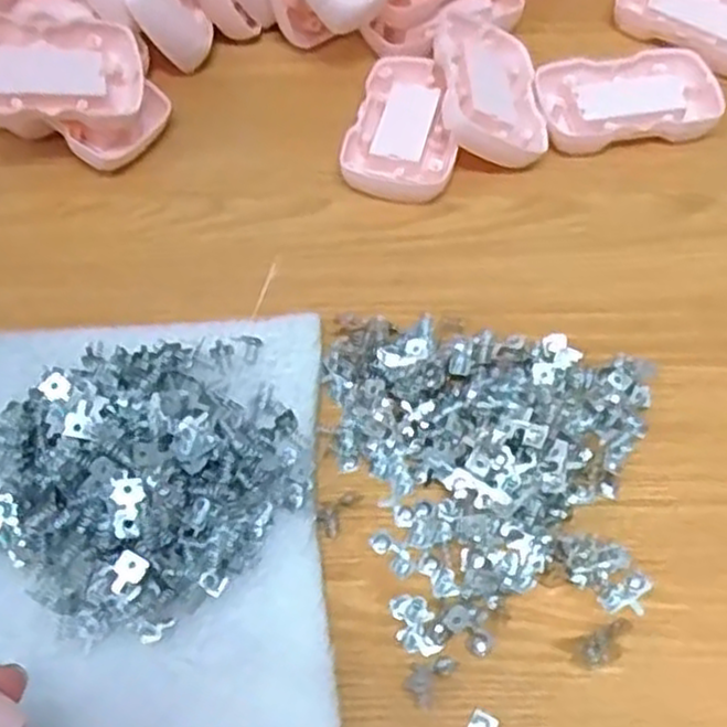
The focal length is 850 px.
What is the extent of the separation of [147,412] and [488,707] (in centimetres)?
16.8

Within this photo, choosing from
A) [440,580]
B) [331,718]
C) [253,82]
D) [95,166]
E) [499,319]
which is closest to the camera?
[331,718]

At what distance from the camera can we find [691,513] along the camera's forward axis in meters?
0.331

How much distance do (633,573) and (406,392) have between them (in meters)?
0.111

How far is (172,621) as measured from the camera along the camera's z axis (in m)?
0.296

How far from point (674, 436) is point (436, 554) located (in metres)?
0.113

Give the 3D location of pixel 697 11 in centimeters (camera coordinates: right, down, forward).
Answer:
(18.4, -19.3, 49.1)

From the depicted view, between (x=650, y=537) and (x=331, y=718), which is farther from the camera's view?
(x=650, y=537)

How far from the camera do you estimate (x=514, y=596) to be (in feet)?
1.014

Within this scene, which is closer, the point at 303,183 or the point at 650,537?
the point at 650,537

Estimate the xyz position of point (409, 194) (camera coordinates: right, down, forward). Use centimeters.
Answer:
(2.2, -8.2, 42.3)

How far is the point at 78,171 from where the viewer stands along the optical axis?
1.446ft

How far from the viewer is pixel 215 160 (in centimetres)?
45.5

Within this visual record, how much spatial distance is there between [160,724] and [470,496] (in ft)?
0.454

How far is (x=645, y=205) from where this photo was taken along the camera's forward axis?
16.70 inches

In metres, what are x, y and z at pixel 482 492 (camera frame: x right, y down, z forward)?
(0.045, 0.049, 0.322)

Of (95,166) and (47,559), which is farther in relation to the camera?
(95,166)

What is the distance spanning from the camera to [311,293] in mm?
399

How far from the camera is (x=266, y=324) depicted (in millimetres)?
376

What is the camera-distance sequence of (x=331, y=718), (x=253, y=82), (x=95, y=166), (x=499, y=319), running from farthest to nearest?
(x=253, y=82) → (x=95, y=166) → (x=499, y=319) → (x=331, y=718)

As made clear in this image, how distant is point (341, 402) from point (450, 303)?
7.3cm

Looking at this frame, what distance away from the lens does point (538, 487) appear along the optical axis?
1.048 ft

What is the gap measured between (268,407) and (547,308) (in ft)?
0.448
